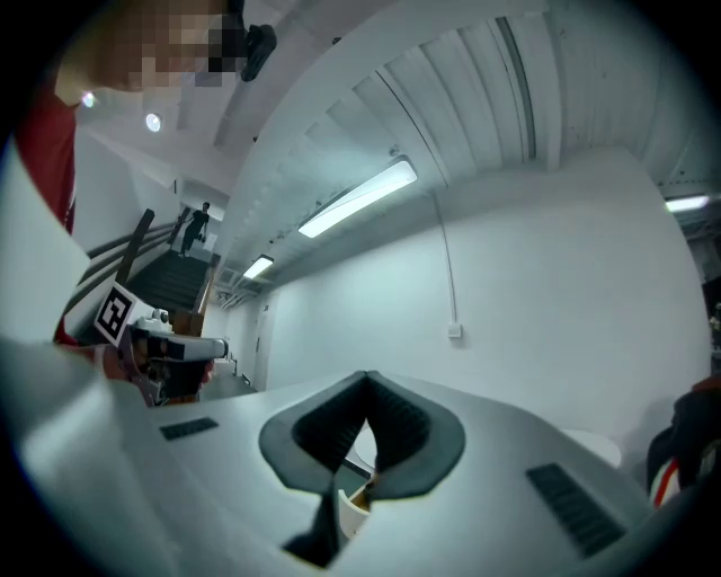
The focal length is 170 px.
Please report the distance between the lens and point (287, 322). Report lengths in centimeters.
Point (287, 322) sits about 253.8 centimeters away.
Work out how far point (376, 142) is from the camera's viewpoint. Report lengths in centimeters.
Estimated at 107.0 centimeters.
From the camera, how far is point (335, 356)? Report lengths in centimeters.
The camera is 167.6 centimeters from point (335, 356).
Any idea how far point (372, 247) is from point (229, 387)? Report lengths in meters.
~3.921 meters
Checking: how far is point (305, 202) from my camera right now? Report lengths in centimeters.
It's roughly 168.7 centimeters from the lens.
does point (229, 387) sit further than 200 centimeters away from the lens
Yes
